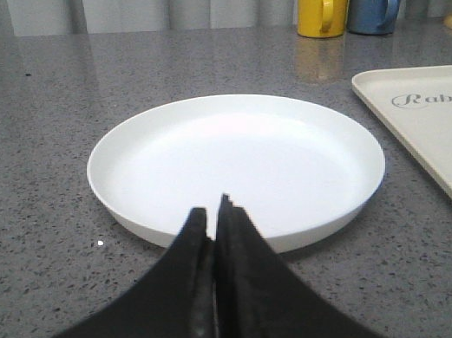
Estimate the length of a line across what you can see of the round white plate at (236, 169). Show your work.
Actual span ≈ 16.8 cm
Edges: (87, 165), (382, 178)
Span in the image = √((382 − 87)² + (178 − 165)²) = 295 px
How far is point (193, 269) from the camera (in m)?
0.08
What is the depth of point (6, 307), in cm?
18.7
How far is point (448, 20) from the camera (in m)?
0.64
